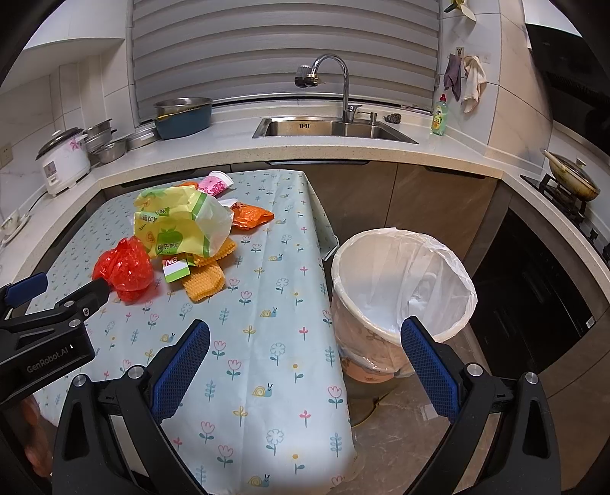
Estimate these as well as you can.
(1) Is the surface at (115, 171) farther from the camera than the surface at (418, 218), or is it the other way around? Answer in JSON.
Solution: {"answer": "surface at (418, 218)"}
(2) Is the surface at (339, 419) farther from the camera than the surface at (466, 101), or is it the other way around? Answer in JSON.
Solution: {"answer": "surface at (466, 101)"}
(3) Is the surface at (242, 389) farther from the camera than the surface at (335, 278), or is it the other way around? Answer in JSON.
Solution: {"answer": "surface at (335, 278)"}
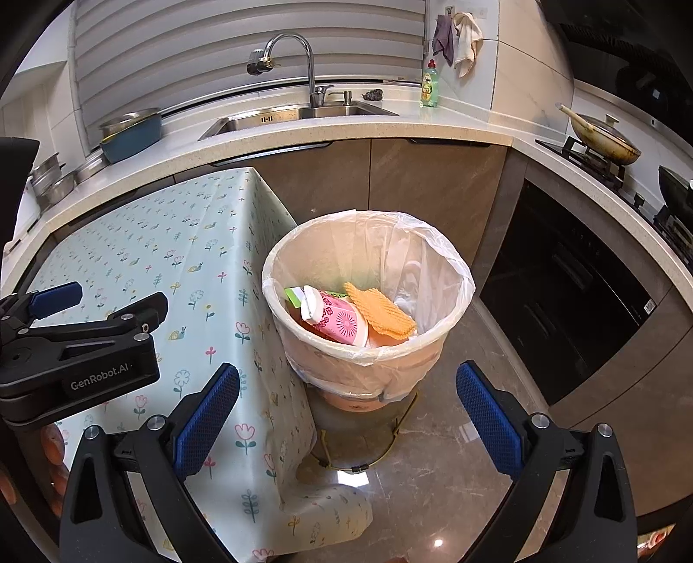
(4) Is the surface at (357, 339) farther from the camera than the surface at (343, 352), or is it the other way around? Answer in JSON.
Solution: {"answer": "surface at (357, 339)"}
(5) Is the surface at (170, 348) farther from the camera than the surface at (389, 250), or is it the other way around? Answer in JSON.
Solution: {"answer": "surface at (389, 250)"}
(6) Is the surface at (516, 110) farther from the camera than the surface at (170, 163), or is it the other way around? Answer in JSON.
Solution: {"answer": "surface at (516, 110)"}
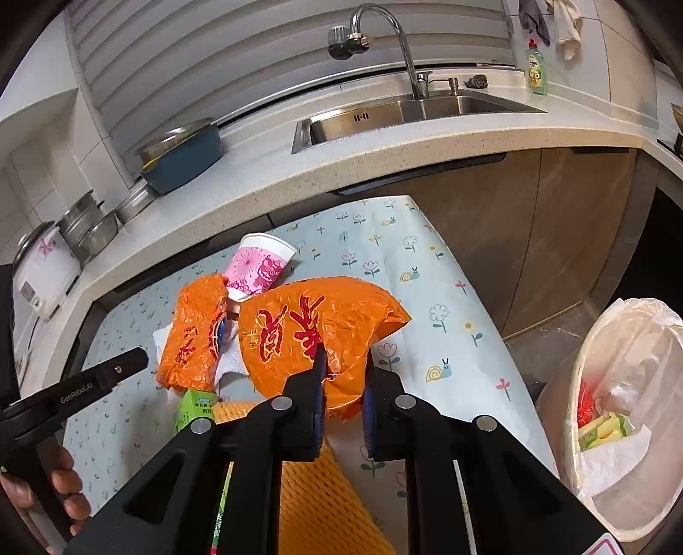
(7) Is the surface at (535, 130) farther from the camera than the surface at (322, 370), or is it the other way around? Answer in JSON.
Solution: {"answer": "surface at (535, 130)"}
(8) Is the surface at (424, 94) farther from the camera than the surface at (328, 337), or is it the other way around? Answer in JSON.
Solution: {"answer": "surface at (424, 94)"}
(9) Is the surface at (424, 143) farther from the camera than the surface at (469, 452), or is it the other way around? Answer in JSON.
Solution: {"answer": "surface at (424, 143)"}
